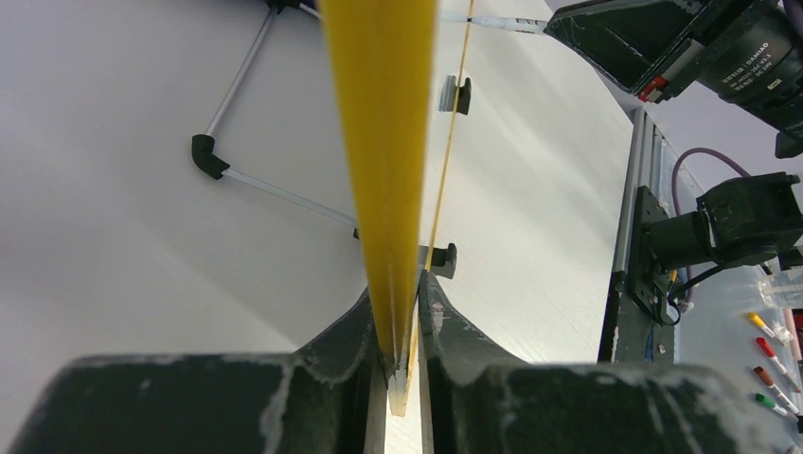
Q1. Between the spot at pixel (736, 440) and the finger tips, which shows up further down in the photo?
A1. the spot at pixel (736, 440)

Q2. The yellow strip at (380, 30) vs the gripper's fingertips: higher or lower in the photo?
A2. higher

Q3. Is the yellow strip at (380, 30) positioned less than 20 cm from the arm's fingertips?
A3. yes

